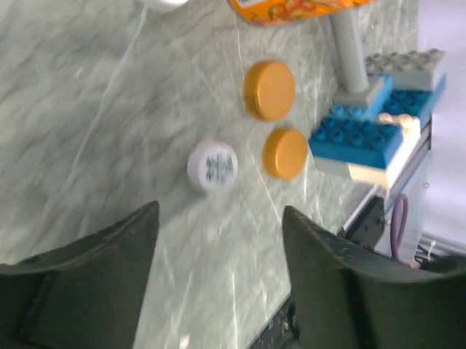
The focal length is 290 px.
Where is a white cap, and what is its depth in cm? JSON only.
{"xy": [212, 163], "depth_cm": 16.9}
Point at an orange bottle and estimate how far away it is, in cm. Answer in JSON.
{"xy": [263, 12], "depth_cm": 15.6}
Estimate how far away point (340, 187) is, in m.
0.303
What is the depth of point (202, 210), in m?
0.183
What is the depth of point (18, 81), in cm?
10.9
